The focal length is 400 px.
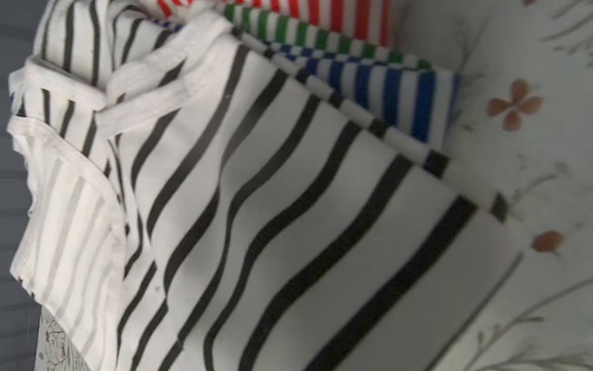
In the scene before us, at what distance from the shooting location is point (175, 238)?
0.14 metres

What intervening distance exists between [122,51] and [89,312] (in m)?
0.14

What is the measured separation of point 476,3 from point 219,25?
0.09 m

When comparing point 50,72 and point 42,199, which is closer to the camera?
point 50,72

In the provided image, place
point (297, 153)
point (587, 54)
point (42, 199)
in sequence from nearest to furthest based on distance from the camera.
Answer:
point (297, 153)
point (587, 54)
point (42, 199)

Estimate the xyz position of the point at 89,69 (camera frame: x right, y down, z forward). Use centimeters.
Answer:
(-12.2, -6.4, 22.0)

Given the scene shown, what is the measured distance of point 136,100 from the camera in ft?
0.53

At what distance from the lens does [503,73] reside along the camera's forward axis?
0.15 metres

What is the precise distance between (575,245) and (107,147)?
20.4 cm

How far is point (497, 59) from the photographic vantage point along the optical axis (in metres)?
0.16

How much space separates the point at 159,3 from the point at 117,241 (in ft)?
0.39

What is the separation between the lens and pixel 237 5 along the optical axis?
0.586 feet

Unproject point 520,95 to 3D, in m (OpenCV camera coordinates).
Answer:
(0.069, -0.026, 0.151)

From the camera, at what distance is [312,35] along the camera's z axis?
0.16 m

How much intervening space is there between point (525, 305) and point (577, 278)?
0.053 ft

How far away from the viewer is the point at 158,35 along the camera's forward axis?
0.566 ft

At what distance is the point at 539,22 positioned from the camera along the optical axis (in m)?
0.15

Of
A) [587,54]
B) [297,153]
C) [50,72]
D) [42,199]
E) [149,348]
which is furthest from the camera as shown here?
[42,199]

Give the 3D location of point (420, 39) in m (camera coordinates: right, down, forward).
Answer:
(0.045, -0.051, 0.173)

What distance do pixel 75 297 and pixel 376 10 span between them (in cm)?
20.9

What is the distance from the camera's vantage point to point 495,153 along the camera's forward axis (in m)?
0.15

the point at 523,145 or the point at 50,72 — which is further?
the point at 50,72

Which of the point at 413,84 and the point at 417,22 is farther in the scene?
the point at 417,22
